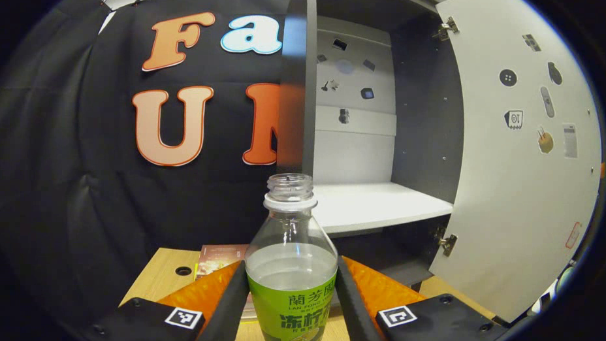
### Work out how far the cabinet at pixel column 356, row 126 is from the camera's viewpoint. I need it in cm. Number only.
57.6

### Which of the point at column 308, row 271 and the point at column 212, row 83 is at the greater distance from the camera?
point at column 212, row 83

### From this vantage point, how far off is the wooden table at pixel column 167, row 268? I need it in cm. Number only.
52.9

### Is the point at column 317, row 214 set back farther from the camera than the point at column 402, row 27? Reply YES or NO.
NO

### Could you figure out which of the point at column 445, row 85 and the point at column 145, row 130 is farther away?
point at column 145, row 130

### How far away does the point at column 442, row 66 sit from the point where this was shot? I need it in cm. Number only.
38.1

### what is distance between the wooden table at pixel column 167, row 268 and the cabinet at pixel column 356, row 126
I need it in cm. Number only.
81.3

